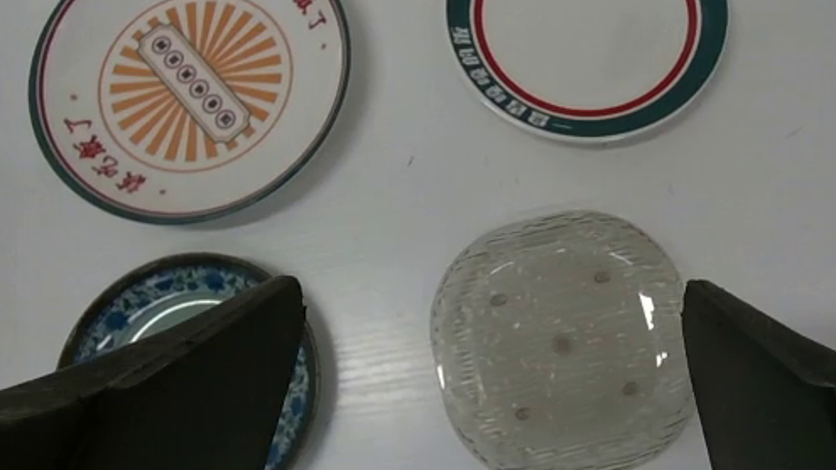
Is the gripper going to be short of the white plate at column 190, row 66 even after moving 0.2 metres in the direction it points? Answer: yes
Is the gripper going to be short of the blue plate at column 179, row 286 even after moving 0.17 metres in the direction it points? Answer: no
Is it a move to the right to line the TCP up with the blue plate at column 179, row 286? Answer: no
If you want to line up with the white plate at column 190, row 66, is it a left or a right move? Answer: It's left for the white plate at column 190, row 66.
